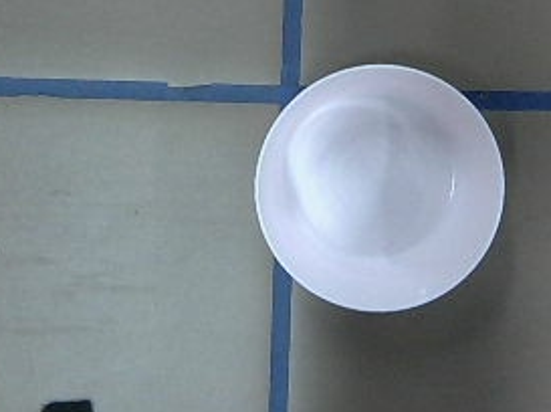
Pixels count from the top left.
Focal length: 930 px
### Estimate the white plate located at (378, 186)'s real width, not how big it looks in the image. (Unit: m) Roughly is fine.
0.12

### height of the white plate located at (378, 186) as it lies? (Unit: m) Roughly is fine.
0.03

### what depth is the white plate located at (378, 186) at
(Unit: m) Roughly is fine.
0.49

